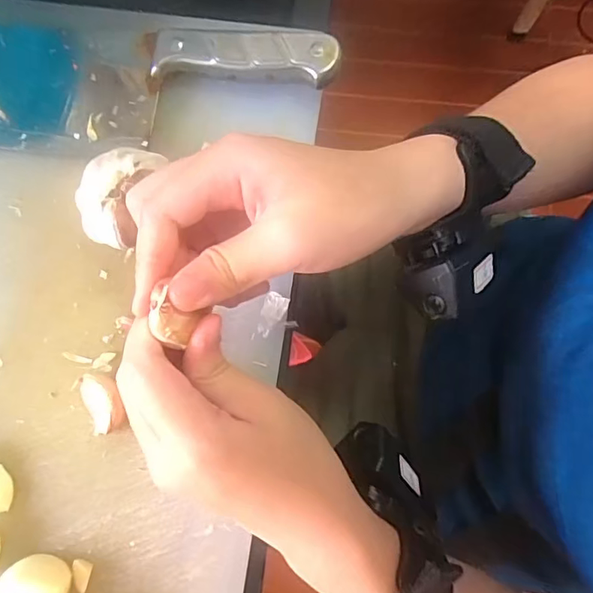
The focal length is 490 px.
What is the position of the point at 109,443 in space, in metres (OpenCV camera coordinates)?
(-0.097, 0.075, 0.241)

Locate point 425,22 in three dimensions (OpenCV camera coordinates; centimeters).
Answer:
(34.4, -74.4, 135.9)

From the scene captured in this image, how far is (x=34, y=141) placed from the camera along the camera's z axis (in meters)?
0.274

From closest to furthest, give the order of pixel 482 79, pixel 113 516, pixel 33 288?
pixel 113 516
pixel 33 288
pixel 482 79

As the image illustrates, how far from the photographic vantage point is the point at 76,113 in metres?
0.276

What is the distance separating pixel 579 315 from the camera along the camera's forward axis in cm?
25.2

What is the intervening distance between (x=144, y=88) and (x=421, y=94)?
1.106 metres

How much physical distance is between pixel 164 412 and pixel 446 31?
144.1 cm

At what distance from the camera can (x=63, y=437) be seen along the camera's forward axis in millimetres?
240

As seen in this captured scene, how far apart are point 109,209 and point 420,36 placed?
4.426 feet

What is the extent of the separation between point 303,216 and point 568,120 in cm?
17.4

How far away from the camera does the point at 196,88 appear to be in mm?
286

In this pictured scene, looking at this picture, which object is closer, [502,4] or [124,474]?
[124,474]

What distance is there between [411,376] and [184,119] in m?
0.280

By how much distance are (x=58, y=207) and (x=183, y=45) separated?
119 mm

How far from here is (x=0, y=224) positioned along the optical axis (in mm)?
265

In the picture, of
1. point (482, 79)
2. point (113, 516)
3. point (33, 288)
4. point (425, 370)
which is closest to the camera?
point (113, 516)

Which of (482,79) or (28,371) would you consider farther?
(482,79)

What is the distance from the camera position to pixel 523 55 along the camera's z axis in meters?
1.245

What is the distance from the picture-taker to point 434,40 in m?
1.321

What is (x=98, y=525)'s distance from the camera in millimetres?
232

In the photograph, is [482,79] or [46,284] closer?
[46,284]

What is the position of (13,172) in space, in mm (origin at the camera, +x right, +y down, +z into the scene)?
(-167, -73, 272)
